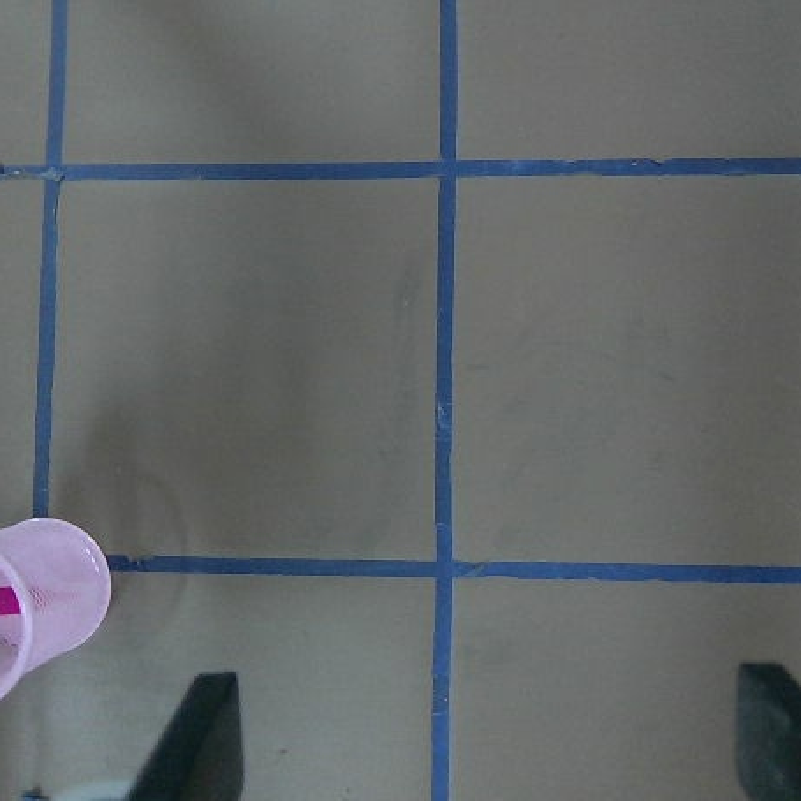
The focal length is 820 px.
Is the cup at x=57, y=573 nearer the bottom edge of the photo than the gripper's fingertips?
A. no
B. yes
A.

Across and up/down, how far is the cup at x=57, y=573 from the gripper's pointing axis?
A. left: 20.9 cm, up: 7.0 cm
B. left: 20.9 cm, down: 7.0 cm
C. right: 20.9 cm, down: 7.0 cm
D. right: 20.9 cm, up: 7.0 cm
B.

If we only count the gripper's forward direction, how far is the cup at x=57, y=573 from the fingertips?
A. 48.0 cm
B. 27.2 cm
B.

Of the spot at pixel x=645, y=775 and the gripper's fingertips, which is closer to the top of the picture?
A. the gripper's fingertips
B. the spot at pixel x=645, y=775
A.

